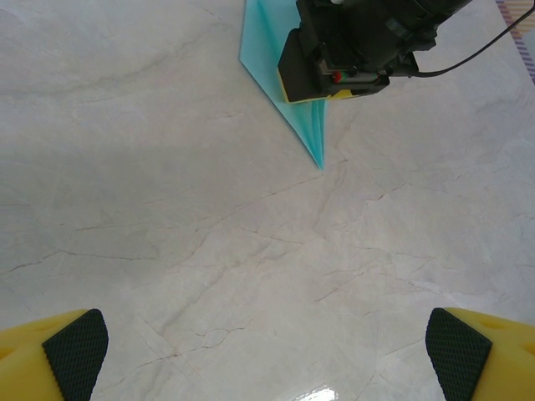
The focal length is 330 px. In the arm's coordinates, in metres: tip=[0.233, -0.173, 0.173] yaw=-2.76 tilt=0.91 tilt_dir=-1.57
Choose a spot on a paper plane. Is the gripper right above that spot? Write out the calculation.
Paper plane: pixel (261, 50)
Spot straight below the gripper: (168, 327)
Offset right in the image ≈ 0.067 m
Offset up in the image ≈ 0.263 m
Image right, in the arm's axes = (cos(yaw), sin(yaw)) = (cos(-2.76), sin(-2.76)) = (-0.928, -0.372)
Image up, in the arm's axes = (-sin(yaw), cos(yaw)) = (0.372, -0.928)
Move = offset right × image right + offset up × image up = 0.067 × (-0.928, -0.372) + 0.263 × (0.372, -0.928) = (0.036, -0.269) m
Target = tip + move = (0.233, -0.173) + (0.036, -0.269) = (0.269, -0.442) m
Distance to move = √(0.036² + (-0.269)²) = 0.271 m
Lined up (within 0.02 m)? 0.271 ≥ 0.02, so no
